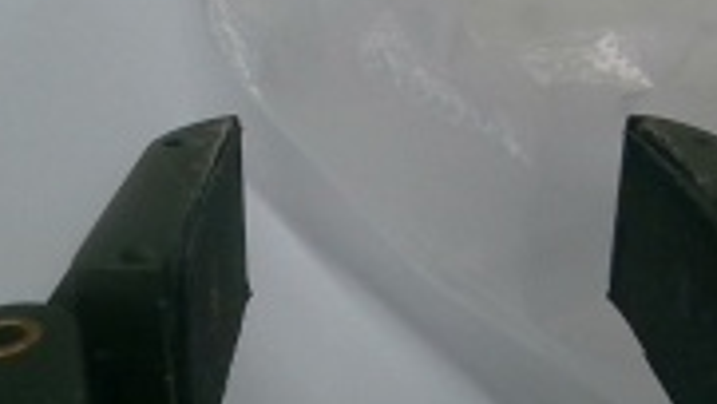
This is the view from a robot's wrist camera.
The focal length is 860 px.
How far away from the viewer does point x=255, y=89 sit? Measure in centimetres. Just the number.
19.0
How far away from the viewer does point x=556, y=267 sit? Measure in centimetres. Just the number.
15.6
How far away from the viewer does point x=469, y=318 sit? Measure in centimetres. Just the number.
15.7
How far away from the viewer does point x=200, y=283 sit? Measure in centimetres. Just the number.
8.2
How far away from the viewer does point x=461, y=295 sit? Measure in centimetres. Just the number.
16.0
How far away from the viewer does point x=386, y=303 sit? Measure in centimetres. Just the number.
16.3
